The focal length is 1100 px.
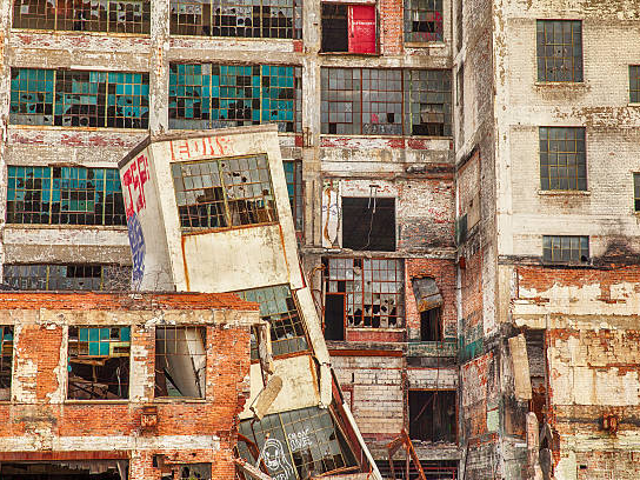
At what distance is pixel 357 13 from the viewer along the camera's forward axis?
3835 cm

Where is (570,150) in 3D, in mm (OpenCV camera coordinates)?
(7454, -2684, 32672)

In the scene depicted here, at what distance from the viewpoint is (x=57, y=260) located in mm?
35607

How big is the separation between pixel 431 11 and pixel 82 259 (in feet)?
48.3

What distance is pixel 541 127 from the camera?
107ft

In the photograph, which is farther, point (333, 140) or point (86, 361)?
point (333, 140)

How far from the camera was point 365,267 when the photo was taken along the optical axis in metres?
36.5

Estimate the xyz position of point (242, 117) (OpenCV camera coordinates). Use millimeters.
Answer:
(-2603, -4153, 36994)

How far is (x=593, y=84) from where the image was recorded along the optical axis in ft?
108

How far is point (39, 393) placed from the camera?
2555cm

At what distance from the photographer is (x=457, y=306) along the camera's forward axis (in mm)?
36229

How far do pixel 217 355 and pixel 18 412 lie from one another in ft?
15.7

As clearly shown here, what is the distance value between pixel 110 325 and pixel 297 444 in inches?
235

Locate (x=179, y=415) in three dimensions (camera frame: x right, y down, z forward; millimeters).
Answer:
(-3316, 4148, 25821)

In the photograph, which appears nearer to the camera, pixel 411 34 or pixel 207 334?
pixel 207 334

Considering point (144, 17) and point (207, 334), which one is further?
point (144, 17)

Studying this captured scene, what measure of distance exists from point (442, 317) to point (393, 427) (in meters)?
4.02

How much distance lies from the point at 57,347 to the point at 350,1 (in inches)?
712

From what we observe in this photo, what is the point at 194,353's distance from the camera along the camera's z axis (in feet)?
87.3

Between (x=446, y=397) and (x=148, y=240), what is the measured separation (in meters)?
11.7

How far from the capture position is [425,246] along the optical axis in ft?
120
